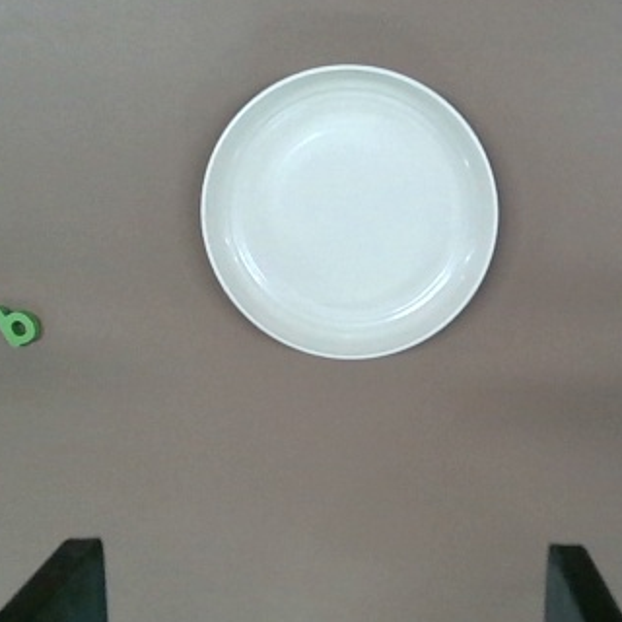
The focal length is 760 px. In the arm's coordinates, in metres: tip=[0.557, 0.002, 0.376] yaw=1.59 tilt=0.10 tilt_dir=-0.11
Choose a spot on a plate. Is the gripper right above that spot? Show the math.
Plate: at (348, 205)
Going straight down, the gripper lands at: (367, 257)
Offset right in the picture ≈ -0.012 m
Offset up in the picture ≈ 0.037 m
Picture right, in the arm's axes = (cos(yaw), sin(yaw)) = (cos(1.59), sin(1.59)) = (-0.019, 1.000)
Picture up, in the arm's axes = (-sin(yaw), cos(yaw)) = (-1.000, -0.019)
Move = offset right × picture right + offset up × picture up = -0.012 × (-0.019, 1.000) + 0.037 × (-1.000, -0.019) = (-0.037, -0.013) m
New position = tip + move = (0.557, 0.002) + (-0.037, -0.013) = (0.520, -0.011) m
Length of the move = √((-0.037)² + (-0.013)²) = 0.039 m
Lined up (within 0.02 m)? 0.039 ≥ 0.02, so no
